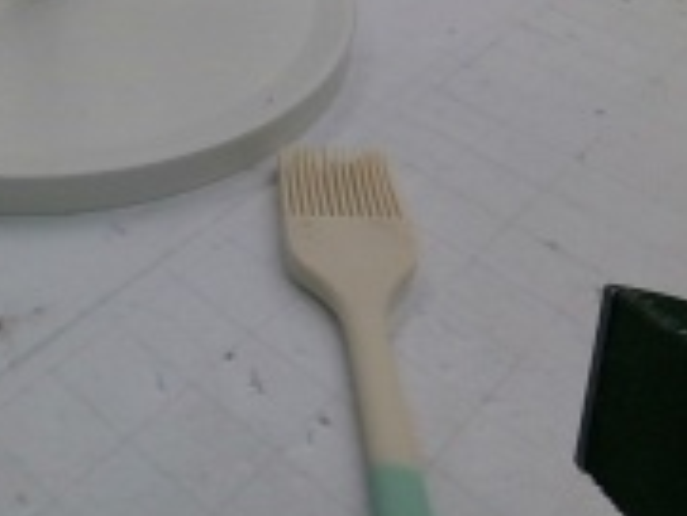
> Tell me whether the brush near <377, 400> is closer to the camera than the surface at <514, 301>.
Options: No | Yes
Yes
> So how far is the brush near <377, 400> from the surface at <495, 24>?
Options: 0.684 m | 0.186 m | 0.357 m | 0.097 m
0.186 m
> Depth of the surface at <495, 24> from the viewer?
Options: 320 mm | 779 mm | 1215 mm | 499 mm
320 mm
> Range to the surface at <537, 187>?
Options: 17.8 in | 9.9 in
9.9 in
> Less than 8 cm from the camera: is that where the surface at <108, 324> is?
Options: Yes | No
No
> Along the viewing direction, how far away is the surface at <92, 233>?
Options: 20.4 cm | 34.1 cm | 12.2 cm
20.4 cm
